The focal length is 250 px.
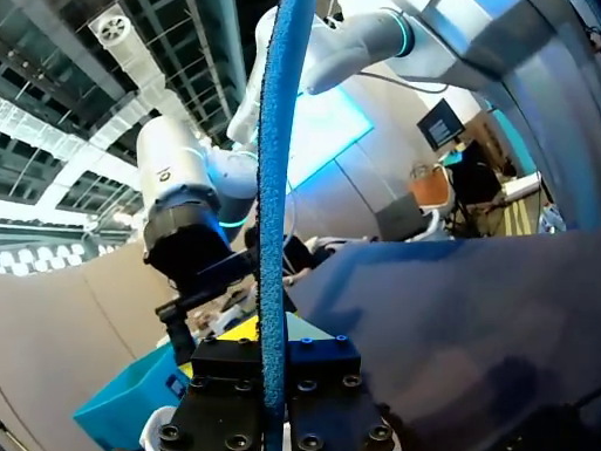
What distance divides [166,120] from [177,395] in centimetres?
53.4

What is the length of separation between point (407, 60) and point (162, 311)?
2.186ft

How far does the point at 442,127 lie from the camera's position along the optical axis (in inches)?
78.62

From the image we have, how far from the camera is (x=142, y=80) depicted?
3549mm

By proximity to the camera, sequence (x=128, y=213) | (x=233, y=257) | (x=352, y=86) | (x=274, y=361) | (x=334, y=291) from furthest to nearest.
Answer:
1. (x=128, y=213)
2. (x=352, y=86)
3. (x=334, y=291)
4. (x=233, y=257)
5. (x=274, y=361)

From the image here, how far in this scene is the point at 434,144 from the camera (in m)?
2.246

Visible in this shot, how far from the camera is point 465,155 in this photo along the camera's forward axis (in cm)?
187.1

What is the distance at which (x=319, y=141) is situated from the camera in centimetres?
187.1

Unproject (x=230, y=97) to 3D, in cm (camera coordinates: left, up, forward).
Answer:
(208.6, 392.2, 666.1)

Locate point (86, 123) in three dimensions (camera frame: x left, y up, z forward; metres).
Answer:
(4.689, 2.267, 3.593)

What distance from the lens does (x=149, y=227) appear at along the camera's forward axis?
18.0 cm

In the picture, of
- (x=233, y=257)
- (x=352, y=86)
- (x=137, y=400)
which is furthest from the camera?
(x=352, y=86)

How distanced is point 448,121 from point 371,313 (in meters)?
2.234

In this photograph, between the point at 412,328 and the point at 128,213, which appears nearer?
the point at 412,328

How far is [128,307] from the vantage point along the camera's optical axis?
196.1cm

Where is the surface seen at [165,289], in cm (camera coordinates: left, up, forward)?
(148.7, -73.5, 241.2)

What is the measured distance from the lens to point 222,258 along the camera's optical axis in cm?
23.1

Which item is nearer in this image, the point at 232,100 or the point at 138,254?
the point at 138,254

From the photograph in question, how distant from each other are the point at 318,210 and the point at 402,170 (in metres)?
0.873

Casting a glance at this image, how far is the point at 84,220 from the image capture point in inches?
200.35

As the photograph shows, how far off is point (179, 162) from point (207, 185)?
5.0 cm

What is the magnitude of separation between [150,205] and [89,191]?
734.4cm

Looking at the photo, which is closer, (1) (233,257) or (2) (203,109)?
(1) (233,257)
